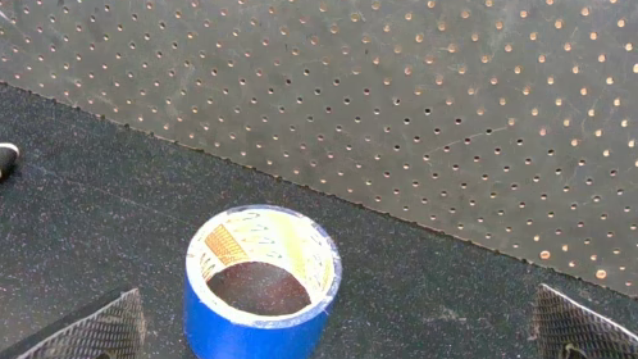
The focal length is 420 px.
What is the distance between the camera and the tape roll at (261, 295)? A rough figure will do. 0.29 metres.
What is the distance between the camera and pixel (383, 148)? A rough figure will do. 0.35 metres.
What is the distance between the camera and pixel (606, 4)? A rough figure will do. 0.27 metres.
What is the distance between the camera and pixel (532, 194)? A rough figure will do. 0.34 metres.
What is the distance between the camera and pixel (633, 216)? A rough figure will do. 0.33 metres.
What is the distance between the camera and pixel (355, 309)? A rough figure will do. 0.29 metres.
